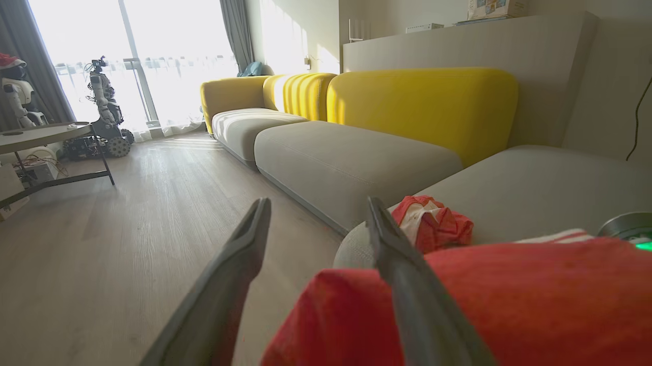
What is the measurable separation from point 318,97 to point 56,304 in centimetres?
182.3

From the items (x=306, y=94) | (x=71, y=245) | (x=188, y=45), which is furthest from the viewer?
(x=188, y=45)

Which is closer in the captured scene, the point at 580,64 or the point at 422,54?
the point at 580,64

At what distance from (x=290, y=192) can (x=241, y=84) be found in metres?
1.834

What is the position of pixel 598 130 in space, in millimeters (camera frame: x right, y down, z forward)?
(1254, -205, 1068)

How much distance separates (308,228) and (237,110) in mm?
1770

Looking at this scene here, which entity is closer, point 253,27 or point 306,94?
point 306,94

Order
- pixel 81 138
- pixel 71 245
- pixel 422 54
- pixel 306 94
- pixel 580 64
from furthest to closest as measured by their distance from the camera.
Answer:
pixel 81 138, pixel 306 94, pixel 422 54, pixel 71 245, pixel 580 64

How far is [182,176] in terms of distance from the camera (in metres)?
1.932

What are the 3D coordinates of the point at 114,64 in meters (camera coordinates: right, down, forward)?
(-2.501, -1.327, 2.871)

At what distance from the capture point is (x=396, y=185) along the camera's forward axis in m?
0.865

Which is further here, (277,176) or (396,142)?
(277,176)

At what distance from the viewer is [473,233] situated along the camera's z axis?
515mm

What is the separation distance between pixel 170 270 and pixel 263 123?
3.770 ft

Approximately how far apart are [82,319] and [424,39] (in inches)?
79.97

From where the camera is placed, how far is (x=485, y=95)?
3.313ft

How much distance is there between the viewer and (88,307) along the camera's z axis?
2.741 ft

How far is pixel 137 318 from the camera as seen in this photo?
0.790 m

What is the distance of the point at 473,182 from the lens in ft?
2.447

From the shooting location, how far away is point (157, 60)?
3101 millimetres

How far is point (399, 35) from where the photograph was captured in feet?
5.264

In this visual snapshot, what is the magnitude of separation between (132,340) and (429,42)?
6.219ft

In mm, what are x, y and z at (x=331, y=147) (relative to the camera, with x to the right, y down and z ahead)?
(33, -130, 1161)
